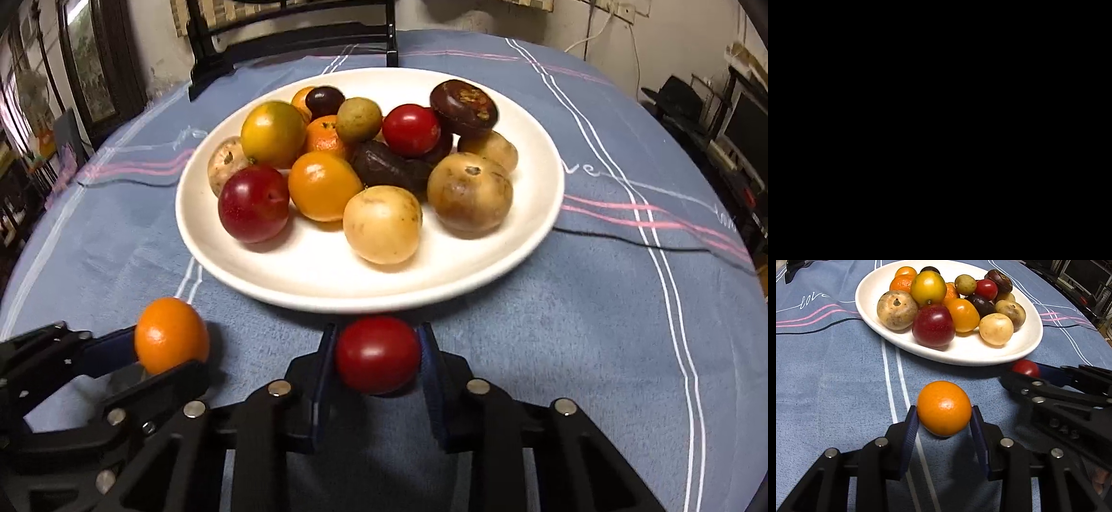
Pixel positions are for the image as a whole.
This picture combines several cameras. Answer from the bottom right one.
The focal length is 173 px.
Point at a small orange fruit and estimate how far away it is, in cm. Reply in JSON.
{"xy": [944, 408], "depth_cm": 10.2}
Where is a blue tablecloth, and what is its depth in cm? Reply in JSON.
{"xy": [803, 384], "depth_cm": 12.3}
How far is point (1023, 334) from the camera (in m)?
0.210
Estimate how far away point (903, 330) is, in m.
0.180
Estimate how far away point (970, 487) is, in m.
0.102
